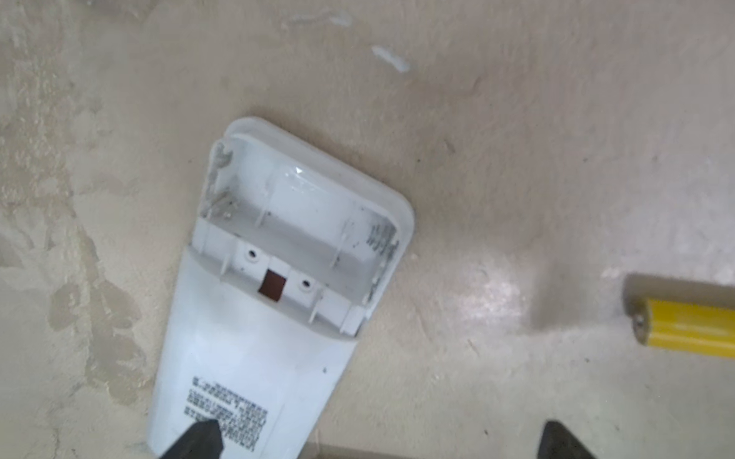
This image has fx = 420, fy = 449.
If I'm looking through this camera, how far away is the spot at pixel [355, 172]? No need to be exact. 4in
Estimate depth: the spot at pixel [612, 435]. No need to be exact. 5in
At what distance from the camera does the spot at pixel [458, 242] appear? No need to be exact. 4in
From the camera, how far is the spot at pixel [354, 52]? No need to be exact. 4in
